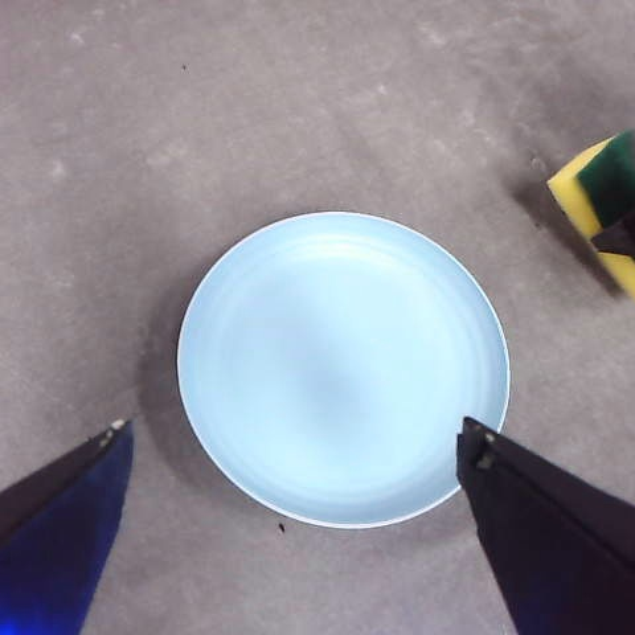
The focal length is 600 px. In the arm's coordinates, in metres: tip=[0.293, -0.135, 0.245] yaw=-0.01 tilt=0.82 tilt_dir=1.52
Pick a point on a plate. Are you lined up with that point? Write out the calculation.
Plate: pixel (341, 369)
Going straight down, the gripper lands at: (279, 547)
Offset right in the picture ≈ 0.038 m
Offset up in the picture ≈ 0.105 m
Picture right, in the arm's axes = (cos(yaw), sin(yaw)) = (cos(-0.01), sin(-0.01)) = (1.000, -0.010)
Picture up, in the arm's axes = (-sin(yaw), cos(yaw)) = (0.010, 1.000)
Move = offset right × picture right + offset up × picture up = 0.038 × (1.000, -0.010) + 0.105 × (0.010, 1.000) = (0.039, 0.105) m
New position = tip + move = (0.293, -0.135) + (0.039, 0.105) = (0.332, -0.030) m
Length of the move = √(0.039² + 0.105²) = 0.112 m
Lined up (within 0.02 m)? 0.112 ≥ 0.02, so no
